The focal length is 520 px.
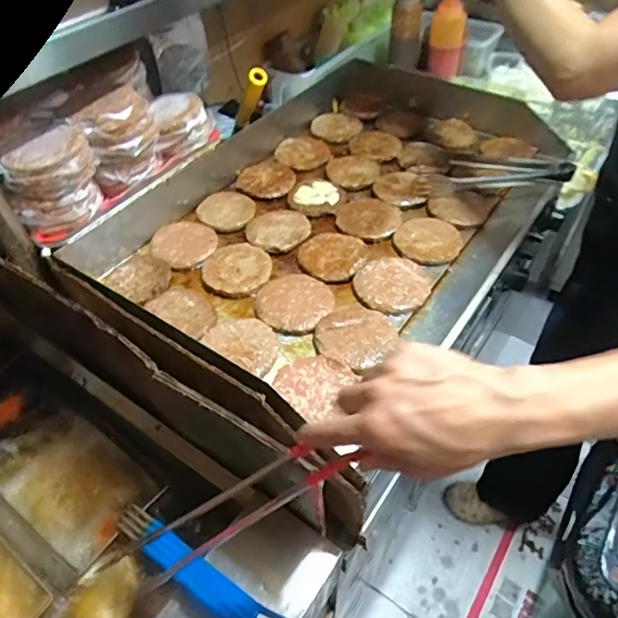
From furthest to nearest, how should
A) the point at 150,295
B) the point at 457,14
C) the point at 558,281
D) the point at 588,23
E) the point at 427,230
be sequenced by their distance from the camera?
the point at 558,281 > the point at 457,14 > the point at 427,230 > the point at 150,295 > the point at 588,23

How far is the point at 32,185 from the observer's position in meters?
0.629

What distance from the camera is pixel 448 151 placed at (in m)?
0.858

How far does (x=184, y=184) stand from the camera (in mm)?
830

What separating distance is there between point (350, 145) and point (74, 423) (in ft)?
2.117

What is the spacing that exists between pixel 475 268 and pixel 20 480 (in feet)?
2.258

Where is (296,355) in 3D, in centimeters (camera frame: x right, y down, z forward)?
(-1.5, 5.7, 63.8)

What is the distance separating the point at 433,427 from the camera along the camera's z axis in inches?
12.92

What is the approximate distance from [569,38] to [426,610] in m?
1.192

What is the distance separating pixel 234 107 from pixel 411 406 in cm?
73.9

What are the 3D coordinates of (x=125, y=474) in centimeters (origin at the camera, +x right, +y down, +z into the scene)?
(-24.3, 22.0, 69.5)

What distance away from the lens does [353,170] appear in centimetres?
88.0

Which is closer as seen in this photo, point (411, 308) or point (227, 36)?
point (411, 308)

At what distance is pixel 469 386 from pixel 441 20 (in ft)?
3.455

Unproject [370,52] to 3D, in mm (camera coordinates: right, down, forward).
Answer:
(152, -635, 1294)

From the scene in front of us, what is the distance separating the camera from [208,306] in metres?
0.692

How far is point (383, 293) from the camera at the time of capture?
0.697 m

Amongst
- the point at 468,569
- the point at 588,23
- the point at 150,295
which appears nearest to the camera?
the point at 588,23

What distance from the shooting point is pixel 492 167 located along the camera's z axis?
0.848 meters

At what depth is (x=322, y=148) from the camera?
92.8 centimetres

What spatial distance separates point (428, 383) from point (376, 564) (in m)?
1.101

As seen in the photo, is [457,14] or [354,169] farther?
[457,14]

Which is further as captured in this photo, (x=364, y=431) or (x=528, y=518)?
(x=528, y=518)
